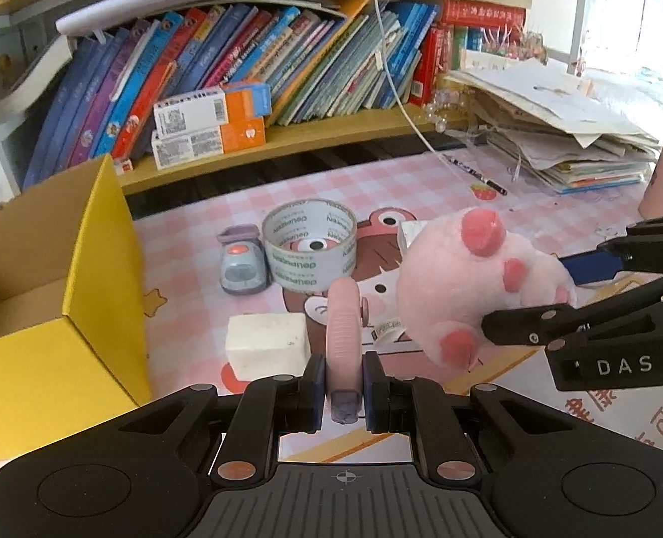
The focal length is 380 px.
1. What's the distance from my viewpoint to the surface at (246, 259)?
300 millimetres
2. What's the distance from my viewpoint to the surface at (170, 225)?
406 millimetres
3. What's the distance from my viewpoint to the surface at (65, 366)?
161 millimetres
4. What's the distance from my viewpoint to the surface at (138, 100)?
407 millimetres
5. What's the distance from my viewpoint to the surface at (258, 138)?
456 millimetres
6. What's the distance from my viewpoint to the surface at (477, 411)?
84 millimetres
